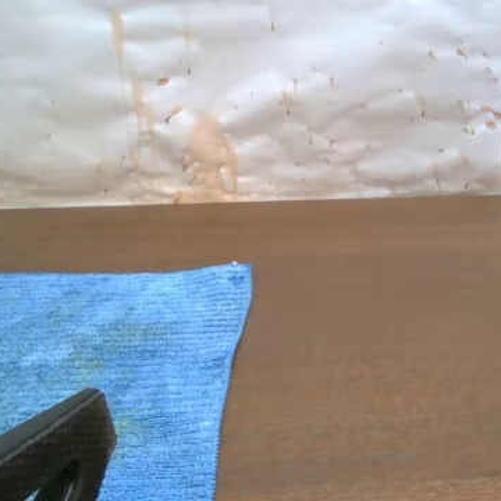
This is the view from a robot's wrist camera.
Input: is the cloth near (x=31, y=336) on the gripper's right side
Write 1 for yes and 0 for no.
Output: 0
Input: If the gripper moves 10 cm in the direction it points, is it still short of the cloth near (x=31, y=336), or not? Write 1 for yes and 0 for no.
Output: 1
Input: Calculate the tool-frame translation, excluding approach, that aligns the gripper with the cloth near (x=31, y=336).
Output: left: 25.5 cm, down: 15.7 cm
